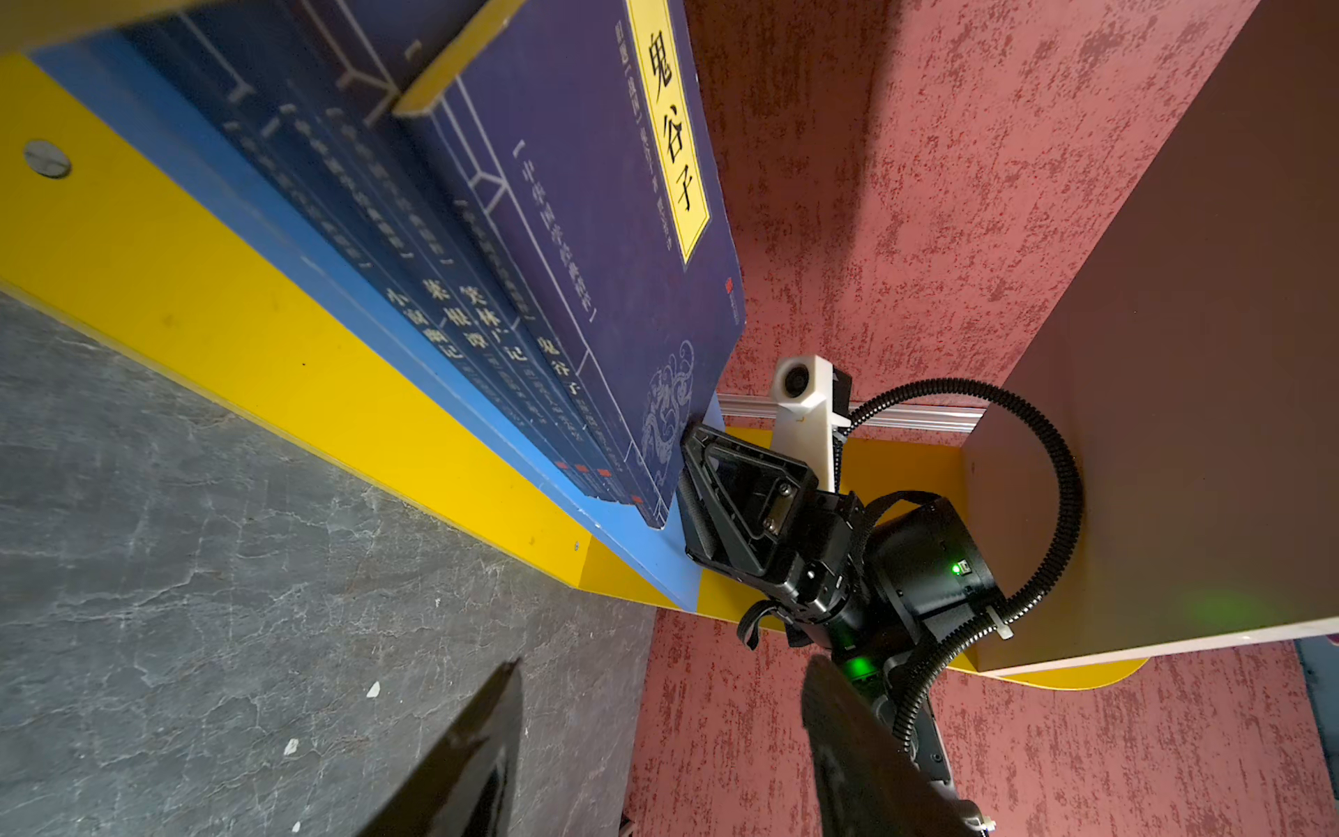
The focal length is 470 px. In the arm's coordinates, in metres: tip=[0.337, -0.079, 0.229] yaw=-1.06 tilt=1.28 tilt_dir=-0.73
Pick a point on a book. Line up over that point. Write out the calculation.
Book: pixel (551, 114)
Going straight down, the gripper lands at: (35, 547)
Offset right in the picture ≈ 0.020 m
Offset up in the picture ≈ 0.111 m
Picture right, in the arm's axes = (cos(yaw), sin(yaw)) = (cos(-1.06), sin(-1.06)) = (0.489, -0.872)
Picture up, in the arm's axes = (-sin(yaw), cos(yaw)) = (0.872, 0.489)
Move = offset right * picture right + offset up * picture up = 0.020 * (0.489, -0.872) + 0.111 * (0.872, 0.489) = (0.107, 0.037) m
Goal = tip + move = (0.337, -0.079) + (0.107, 0.037) = (0.444, -0.042) m
Length of the move = sqrt(0.107^2 + 0.037^2) = 0.113 m
Lined up already (within 0.02 m)? 0.113 >= 0.02, so no
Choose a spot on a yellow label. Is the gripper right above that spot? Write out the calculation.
Yellow label: pixel (676, 137)
Going straight down, the gripper lands at: (35, 547)
Offset right in the picture ≈ 0.085 m
Offset up in the picture ≈ 0.128 m
Picture right, in the arm's axes = (cos(yaw), sin(yaw)) = (cos(-1.06), sin(-1.06)) = (0.489, -0.872)
Picture up, in the arm's axes = (-sin(yaw), cos(yaw)) = (0.872, 0.489)
Move = offset right * picture right + offset up * picture up = 0.085 * (0.489, -0.872) + 0.128 * (0.872, 0.489) = (0.153, -0.012) m
Goal = tip + move = (0.337, -0.079) + (0.153, -0.012) = (0.490, -0.091) m
Length of the move = sqrt(0.153^2 + (-0.012)^2) = 0.153 m
Lined up (within 0.02 m)? 0.153 >= 0.02, so no
